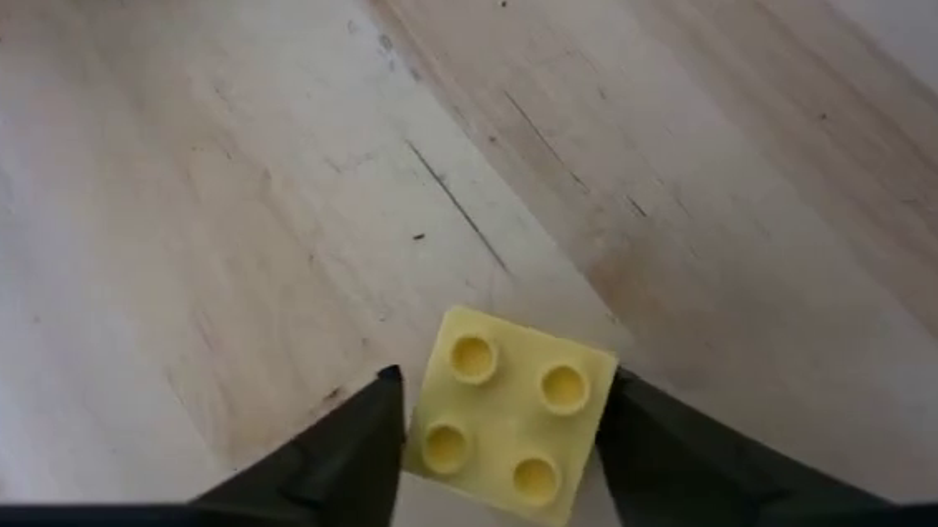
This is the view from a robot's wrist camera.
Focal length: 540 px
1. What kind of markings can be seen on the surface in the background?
Wood grain with dark scratches and specks
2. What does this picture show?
A yellow studded toy brick sits between the dark fingers of a gripper, above a scratched wooden surface.
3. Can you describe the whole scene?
The camera looks down at a pale wooden surface with visible grain, a few dark scratches and small specks. Near the bottom, two black gripper fingers are on either side of a yellow toy brick with four round studs. The rest of the surface is mostly bare.
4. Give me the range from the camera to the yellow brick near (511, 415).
Close to 8.7 cm.
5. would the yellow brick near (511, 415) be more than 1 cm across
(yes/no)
yes
